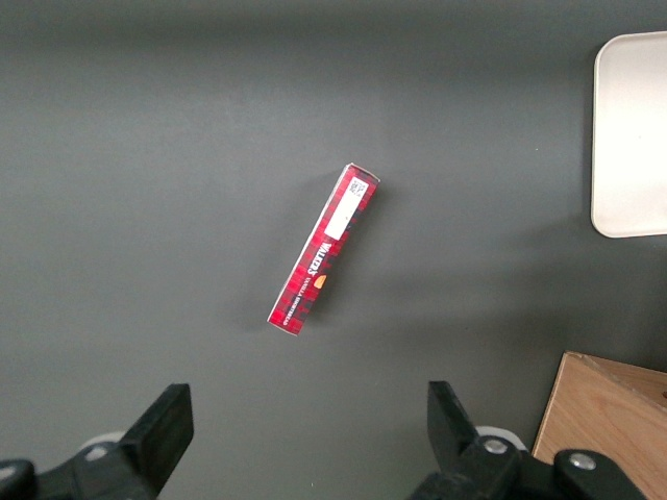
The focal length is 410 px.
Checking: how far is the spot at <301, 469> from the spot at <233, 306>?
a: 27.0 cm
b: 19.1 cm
a: 27.0 cm
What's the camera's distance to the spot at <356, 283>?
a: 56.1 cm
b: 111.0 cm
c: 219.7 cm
a: 56.1 cm
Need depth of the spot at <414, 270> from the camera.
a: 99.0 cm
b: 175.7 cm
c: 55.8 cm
c: 55.8 cm
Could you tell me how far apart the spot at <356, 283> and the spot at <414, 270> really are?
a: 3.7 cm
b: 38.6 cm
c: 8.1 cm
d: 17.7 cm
c: 8.1 cm
